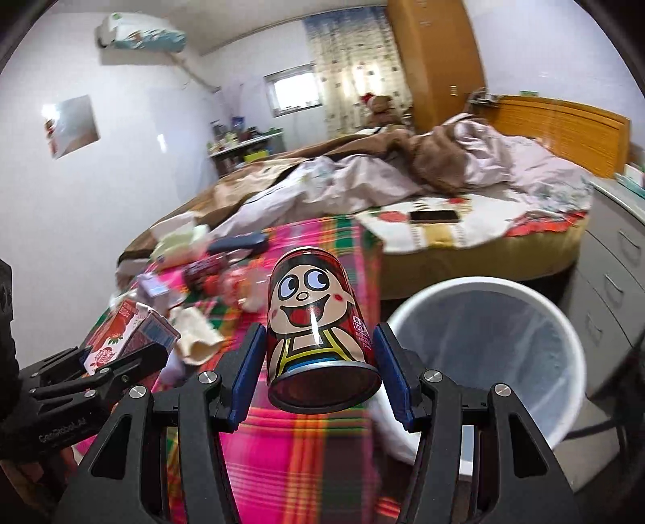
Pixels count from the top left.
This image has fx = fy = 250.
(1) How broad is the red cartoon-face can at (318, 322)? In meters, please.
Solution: 0.044 m
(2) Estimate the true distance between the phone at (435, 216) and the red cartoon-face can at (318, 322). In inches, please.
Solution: 27.1 in
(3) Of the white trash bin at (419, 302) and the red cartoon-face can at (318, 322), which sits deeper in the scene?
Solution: The white trash bin
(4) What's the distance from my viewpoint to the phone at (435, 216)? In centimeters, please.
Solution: 66.4 cm
